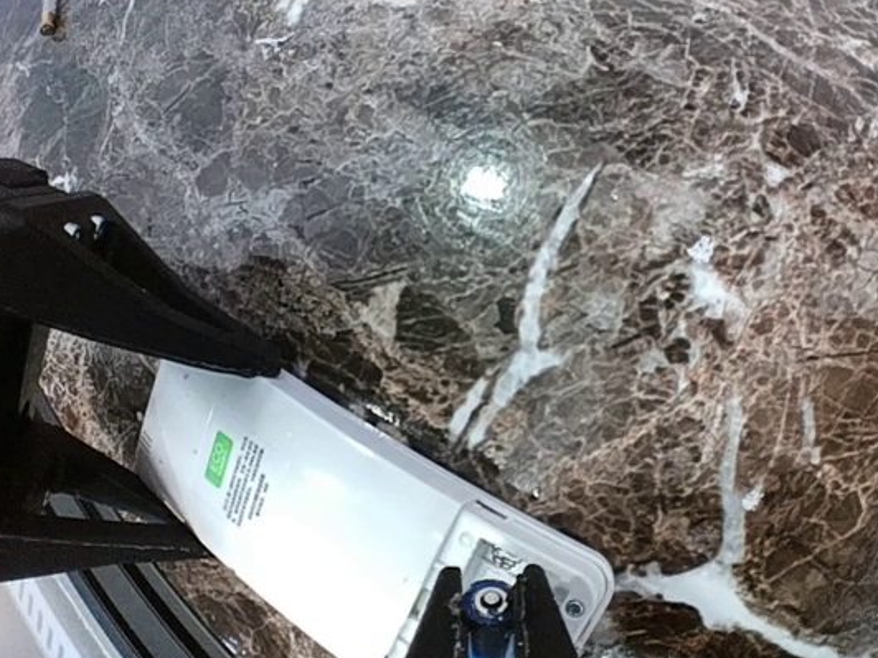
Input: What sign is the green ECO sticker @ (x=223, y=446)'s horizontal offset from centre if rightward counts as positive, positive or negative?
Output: Negative
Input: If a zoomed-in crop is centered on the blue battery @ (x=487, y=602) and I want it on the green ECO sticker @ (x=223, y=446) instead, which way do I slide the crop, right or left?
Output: Left
